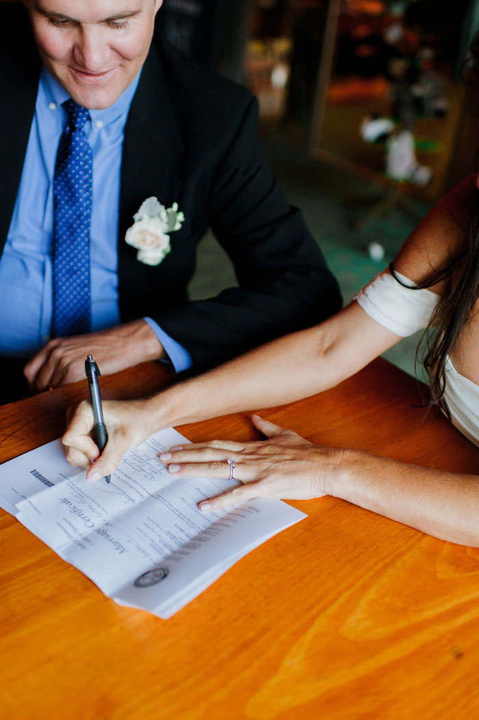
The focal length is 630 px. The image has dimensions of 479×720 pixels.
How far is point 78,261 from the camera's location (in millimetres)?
1578

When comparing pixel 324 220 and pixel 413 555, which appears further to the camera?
pixel 324 220

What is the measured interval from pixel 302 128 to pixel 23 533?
6.81 m

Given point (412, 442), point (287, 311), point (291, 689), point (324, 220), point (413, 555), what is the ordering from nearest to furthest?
point (291, 689)
point (413, 555)
point (412, 442)
point (287, 311)
point (324, 220)

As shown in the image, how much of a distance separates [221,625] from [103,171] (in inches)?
46.2

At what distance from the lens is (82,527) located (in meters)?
0.92

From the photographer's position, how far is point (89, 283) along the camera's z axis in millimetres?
1616

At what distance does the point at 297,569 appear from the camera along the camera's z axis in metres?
0.89

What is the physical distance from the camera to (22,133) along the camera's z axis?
152 centimetres

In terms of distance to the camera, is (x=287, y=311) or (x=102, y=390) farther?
(x=287, y=311)

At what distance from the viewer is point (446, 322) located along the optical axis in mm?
1249

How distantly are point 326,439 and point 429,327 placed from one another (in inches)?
13.5

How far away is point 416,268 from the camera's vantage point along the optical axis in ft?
4.25

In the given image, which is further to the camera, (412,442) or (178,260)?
(178,260)

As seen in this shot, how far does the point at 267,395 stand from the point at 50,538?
0.50 m

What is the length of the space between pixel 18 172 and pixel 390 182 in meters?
4.35

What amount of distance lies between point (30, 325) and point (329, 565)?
1081 mm

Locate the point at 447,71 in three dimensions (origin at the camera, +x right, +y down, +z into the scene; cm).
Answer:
(179, -248, 543)

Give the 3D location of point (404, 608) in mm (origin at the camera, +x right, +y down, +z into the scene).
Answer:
(224, 337, 857)

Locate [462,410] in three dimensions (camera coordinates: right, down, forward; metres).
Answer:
(0.43, 0.10, 1.21)

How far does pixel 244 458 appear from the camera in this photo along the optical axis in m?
1.06

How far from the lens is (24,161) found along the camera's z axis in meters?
1.55

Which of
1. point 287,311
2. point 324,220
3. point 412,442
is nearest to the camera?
point 412,442
